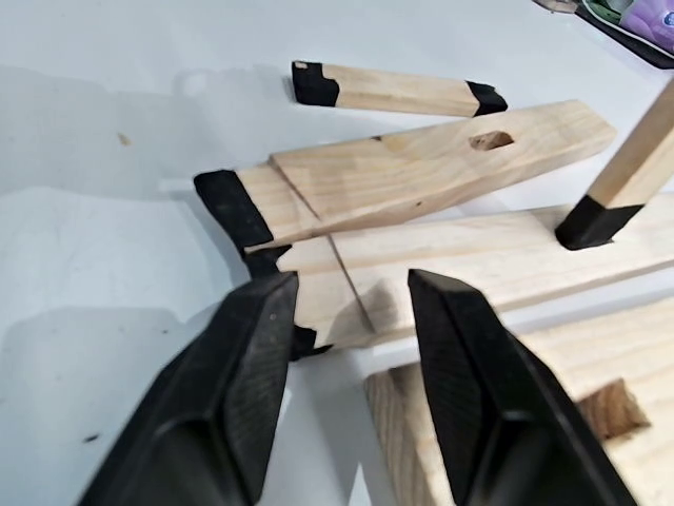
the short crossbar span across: 27 mm
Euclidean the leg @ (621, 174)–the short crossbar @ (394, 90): 137 mm
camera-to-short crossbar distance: 208 mm
